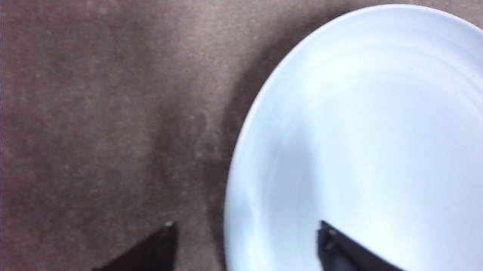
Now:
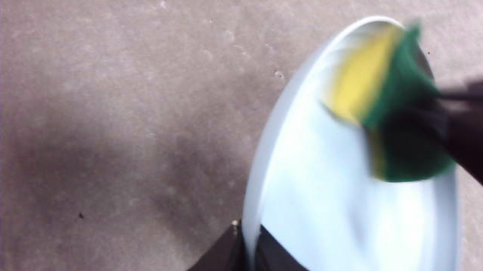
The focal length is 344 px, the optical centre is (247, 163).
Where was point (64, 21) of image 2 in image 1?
out of view
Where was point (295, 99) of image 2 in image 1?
moved
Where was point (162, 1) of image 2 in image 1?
out of view
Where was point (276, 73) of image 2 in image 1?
out of view
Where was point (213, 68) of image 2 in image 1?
out of view
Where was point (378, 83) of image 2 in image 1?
out of view
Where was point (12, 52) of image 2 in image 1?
out of view
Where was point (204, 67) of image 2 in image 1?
out of view
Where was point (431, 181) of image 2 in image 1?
out of view
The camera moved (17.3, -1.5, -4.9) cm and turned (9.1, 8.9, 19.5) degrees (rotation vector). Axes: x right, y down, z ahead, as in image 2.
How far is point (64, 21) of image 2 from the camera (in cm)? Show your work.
Same point in image 1: out of view, so can't triangulate
Estimated depth ≈ 29.4 cm
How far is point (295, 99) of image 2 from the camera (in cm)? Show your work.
Same point in image 1: it moved, so can't triangulate
Estimated depth ≈ 13.0 cm
